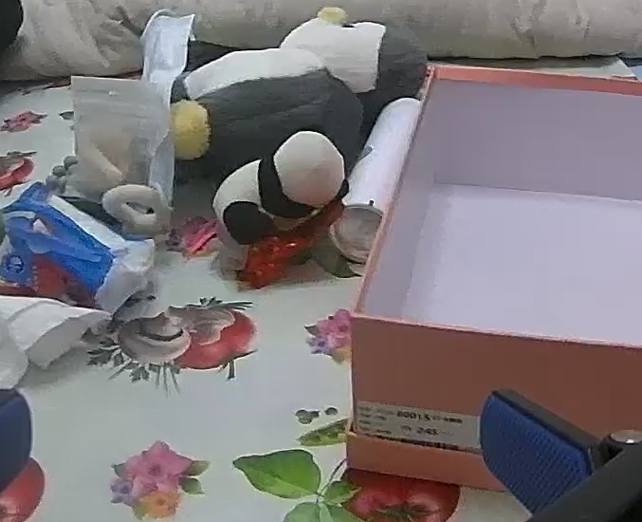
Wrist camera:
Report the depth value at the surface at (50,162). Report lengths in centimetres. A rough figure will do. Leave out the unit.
72
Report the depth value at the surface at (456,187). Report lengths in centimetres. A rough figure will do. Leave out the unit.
66
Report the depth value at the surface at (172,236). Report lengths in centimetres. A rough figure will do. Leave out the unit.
62
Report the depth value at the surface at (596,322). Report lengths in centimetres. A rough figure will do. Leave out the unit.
50
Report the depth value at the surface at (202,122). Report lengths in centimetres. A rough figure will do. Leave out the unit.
58
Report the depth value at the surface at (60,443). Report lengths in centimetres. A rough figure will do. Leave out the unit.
43
